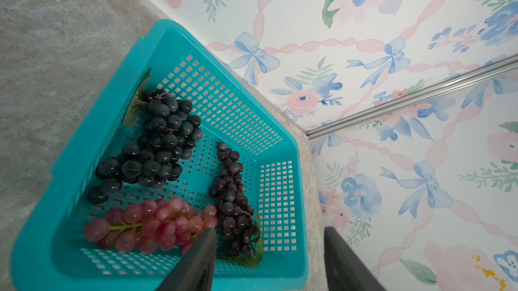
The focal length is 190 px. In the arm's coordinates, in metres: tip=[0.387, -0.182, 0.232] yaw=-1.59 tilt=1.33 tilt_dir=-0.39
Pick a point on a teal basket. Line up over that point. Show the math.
Teal basket: pixel (226, 105)
Where the gripper would land: (118, 257)
Offset right in the picture ≈ 0.070 m
Offset up in the picture ≈ 0.214 m
Picture right, in the arm's axes = (cos(yaw), sin(yaw)) = (cos(-1.59), sin(-1.59)) = (-0.019, -1.000)
Picture up, in the arm's axes = (-sin(yaw), cos(yaw)) = (1.000, -0.019)
Move = offset right × picture right + offset up × picture up = 0.070 × (-0.019, -1.000) + 0.214 × (1.000, -0.019) = (0.213, -0.074) m
Target = tip + move = (0.387, -0.182) + (0.213, -0.074) = (0.600, -0.256) m
Distance to move = √(0.213² + (-0.074)²) = 0.225 m
Lined up before moving (within 0.02 m)? 0.225 ≥ 0.02, so no
